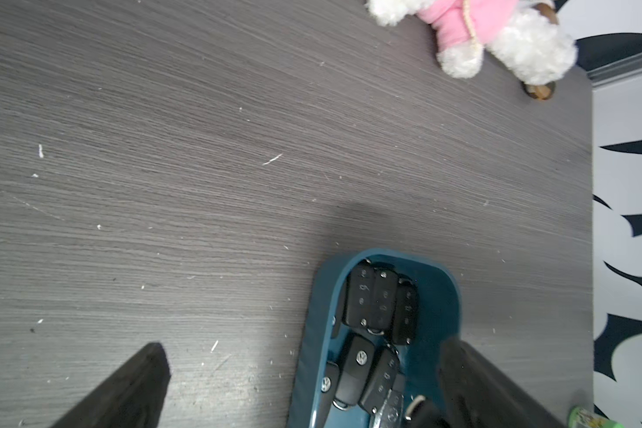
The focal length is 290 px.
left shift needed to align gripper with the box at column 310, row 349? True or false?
false
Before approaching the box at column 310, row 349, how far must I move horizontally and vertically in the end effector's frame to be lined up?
right by 1 centimetre / down by 15 centimetres
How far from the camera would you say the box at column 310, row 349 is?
27 centimetres
